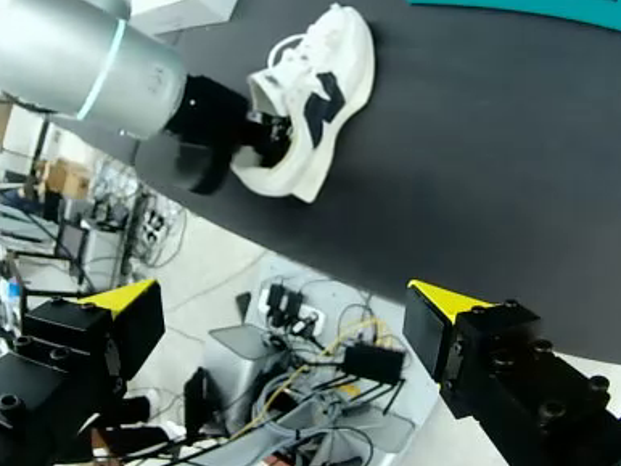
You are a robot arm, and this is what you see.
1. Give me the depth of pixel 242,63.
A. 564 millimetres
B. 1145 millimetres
A.
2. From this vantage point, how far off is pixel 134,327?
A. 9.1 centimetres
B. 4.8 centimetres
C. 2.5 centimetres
A.
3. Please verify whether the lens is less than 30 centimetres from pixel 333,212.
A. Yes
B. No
B.
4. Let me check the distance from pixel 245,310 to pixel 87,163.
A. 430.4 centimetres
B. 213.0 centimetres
B.
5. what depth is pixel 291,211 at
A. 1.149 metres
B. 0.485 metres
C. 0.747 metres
B.
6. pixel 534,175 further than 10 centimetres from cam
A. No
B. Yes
B.
